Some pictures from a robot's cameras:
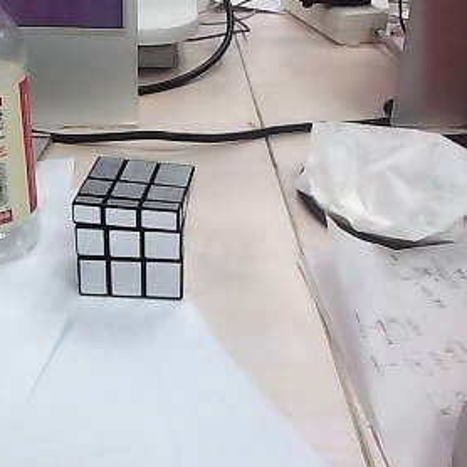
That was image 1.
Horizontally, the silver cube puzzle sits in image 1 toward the left.
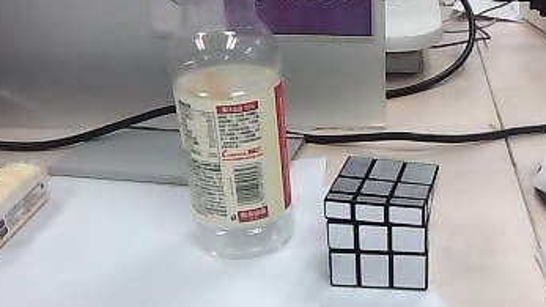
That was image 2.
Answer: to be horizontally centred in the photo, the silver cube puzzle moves left.
